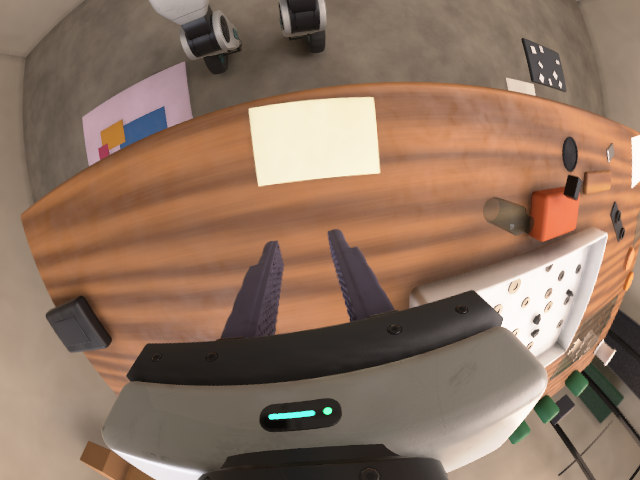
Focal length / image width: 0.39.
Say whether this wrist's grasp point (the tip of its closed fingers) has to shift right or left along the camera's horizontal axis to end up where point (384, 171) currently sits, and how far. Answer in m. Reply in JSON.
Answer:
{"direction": "right", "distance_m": 0.088}

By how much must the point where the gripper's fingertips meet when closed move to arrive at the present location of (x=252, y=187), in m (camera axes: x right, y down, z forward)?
(-0.064, -0.067, 0.061)

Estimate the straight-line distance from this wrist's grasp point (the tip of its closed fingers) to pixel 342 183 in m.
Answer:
0.10

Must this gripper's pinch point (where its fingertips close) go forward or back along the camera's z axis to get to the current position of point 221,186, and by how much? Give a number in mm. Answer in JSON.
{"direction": "forward", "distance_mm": 57}

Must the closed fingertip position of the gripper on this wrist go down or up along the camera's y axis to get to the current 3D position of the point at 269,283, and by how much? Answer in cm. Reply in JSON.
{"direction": "down", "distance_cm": 1.8}

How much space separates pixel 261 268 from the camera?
0.501 feet

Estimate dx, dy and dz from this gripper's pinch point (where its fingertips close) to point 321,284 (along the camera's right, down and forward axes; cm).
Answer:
(1.4, 5.1, 10.9)

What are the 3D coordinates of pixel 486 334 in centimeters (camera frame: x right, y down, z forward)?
(4.8, 2.7, 5.6)

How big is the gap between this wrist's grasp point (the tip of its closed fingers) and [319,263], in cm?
10.2

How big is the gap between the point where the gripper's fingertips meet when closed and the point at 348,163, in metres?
0.12

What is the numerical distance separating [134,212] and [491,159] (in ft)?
1.62

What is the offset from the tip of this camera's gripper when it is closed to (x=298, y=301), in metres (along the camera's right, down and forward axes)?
(-0.016, 0.075, 0.116)

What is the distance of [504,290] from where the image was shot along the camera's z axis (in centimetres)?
34.9

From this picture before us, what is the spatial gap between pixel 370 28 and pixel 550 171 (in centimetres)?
98.2

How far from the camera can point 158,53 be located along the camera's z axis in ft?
2.44

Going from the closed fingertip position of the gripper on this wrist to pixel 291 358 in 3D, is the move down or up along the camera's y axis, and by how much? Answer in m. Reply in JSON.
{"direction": "down", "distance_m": 0.027}

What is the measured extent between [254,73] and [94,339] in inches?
41.22

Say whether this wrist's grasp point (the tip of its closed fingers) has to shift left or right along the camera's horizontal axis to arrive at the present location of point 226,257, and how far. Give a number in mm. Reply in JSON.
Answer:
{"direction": "left", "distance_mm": 105}

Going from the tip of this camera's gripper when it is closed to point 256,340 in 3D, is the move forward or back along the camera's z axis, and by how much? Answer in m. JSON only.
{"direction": "back", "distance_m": 0.133}

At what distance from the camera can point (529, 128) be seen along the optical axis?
26.0cm
